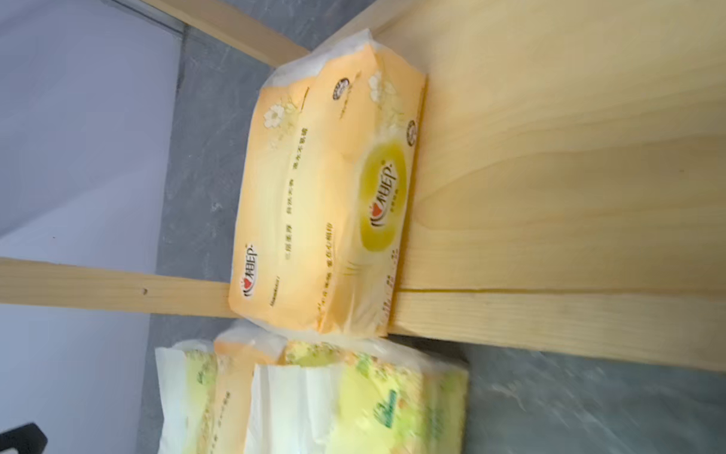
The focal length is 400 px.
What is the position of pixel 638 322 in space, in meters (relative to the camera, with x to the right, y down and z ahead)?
(0.088, 0.029, 0.133)

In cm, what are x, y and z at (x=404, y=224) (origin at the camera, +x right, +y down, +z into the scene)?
(2.1, 0.0, 21.0)

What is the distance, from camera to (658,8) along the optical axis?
152 mm

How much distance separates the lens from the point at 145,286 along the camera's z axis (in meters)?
0.21

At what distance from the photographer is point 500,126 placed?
18.5 centimetres

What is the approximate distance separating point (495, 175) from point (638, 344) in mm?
81

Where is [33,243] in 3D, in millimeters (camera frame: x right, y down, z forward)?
(-449, 21, 517)

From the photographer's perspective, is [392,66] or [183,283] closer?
[392,66]

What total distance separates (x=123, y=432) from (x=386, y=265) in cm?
57.7

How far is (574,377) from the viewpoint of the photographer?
155mm

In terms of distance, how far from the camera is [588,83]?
16.3 centimetres

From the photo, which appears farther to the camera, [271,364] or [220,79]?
[220,79]

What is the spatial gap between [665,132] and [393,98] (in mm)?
103

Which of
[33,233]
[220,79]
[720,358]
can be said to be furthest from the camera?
[33,233]

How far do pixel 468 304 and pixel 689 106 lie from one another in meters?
0.10

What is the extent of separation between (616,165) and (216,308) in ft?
0.69

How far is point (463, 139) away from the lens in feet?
0.65

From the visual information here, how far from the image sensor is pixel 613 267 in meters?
0.14

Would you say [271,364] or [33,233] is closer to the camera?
[271,364]

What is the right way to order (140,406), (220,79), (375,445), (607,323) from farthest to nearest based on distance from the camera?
1. (140,406)
2. (220,79)
3. (375,445)
4. (607,323)

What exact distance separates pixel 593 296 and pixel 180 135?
539mm

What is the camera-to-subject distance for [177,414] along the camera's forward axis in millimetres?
332

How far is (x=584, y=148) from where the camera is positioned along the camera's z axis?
15.9 cm
